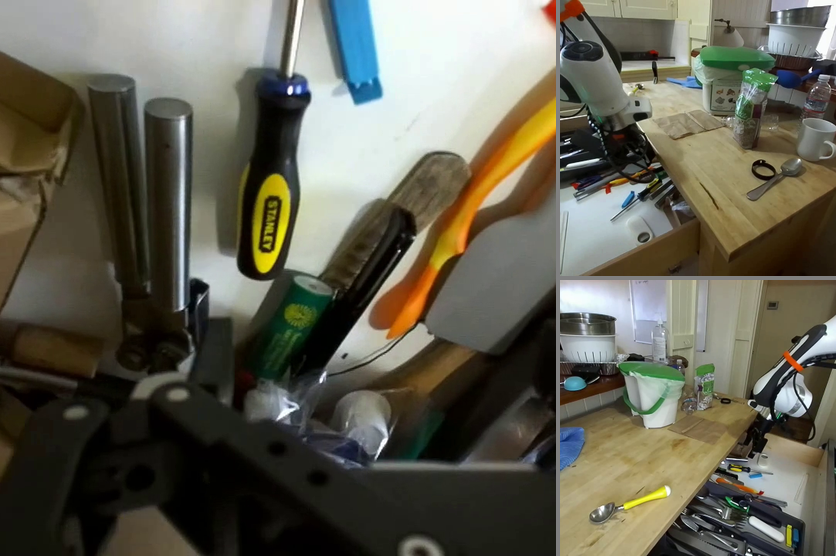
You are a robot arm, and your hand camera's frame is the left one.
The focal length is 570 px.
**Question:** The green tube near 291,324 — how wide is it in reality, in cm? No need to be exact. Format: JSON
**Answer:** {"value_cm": 2}

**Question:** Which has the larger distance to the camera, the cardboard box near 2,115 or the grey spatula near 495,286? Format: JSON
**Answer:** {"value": "grey spatula"}

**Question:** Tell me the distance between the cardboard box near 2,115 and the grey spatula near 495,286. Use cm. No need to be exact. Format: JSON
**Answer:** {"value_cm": 24}

